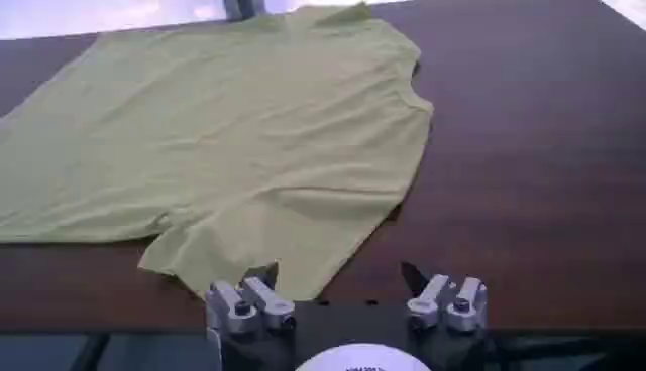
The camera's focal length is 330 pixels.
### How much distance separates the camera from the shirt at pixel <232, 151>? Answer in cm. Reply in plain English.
The camera sees the shirt at pixel <232, 151> at a depth of 39.0 centimetres.

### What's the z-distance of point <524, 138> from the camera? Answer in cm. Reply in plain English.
Measured from the camera, point <524, 138> is 36.8 centimetres away.

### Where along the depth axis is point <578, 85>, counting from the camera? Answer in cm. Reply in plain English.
The distance between the lens and point <578, 85> is 42.6 centimetres.

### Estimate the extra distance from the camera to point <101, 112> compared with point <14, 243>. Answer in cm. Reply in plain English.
From the viewpoint, point <101, 112> is farther than point <14, 243> by approximately 13.6 centimetres.

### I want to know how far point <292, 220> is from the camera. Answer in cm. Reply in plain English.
The distance from the camera to point <292, 220> is 32.0 centimetres.

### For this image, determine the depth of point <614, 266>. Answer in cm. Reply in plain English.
As far as I can tell, point <614, 266> is 25.9 centimetres from the camera.

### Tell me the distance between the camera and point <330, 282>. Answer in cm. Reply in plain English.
Point <330, 282> appears at a camera distance of 28.0 centimetres.

